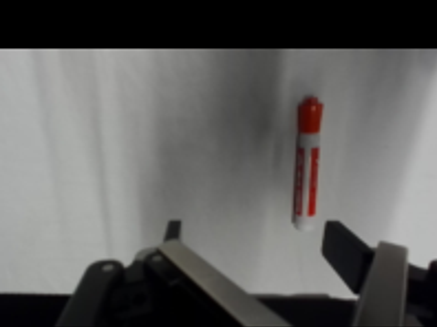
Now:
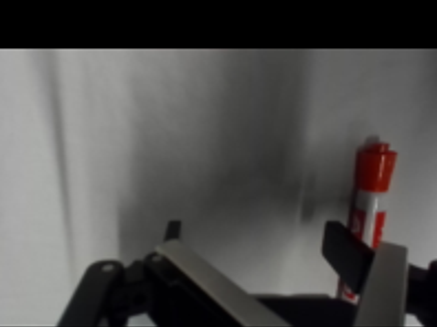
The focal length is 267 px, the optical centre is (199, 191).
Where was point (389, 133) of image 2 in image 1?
[321, 90]
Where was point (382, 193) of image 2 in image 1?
[316, 133]
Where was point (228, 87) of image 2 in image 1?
[203, 61]
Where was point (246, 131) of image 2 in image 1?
[217, 93]
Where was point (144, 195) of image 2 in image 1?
[148, 143]
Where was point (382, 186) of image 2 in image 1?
[315, 128]
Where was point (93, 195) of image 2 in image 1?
[113, 144]
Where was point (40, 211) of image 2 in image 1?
[76, 157]
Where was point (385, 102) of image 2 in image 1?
[315, 68]
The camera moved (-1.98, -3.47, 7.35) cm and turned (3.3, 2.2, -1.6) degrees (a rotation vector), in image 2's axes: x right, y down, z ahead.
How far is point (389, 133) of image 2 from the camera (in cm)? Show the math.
Same point in image 1: (321, 90)
Lens distortion: small
Without the rotation = (321, 90) rotated by (-3.3, -2.2, 1.6) degrees = (309, 112)
Parallax in x = 309 - 389 = -80 px
Pixels from centre = 309 - 199 = 110 px
Depth = (focal length · move right - pixels from centre · move ahead) / parallax = (267 · (-1.98) - 110 · 7.35) / (-80) = (-528.66 - 808.5) / (-80) = -1337.16 / (-80) = 16.7 cm
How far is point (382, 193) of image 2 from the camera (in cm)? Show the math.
Same point in image 1: (316, 133)
Lens distortion: small
Without the rotation = (316, 133) rotated by (-3.3, -2.2, 1.6) degrees = (304, 153)
Parallax in x = 304 - 382 = -78 px
Pixels from centre = 304 - 199 = 105 px
Depth = (focal length · move right - pixels from centre · move ahead) / parallax = (267 · (-1.98) - 105 · 7.35) / (-78) = (-528.66 - 771.75) / (-78) = -1300.41 / (-78) = 16.7 cm
